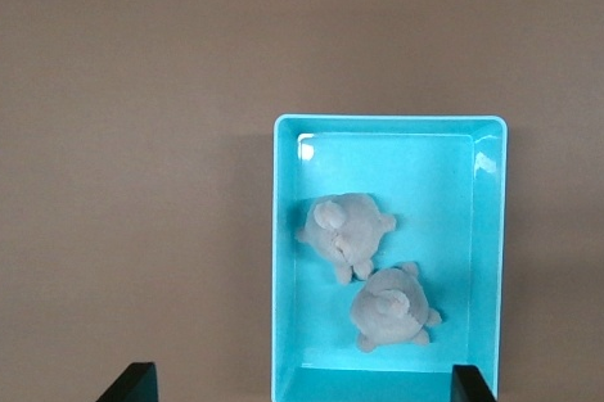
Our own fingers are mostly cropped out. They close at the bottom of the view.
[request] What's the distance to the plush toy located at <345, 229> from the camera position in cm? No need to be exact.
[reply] Approximately 55 centimeters
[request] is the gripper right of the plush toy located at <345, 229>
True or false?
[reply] False
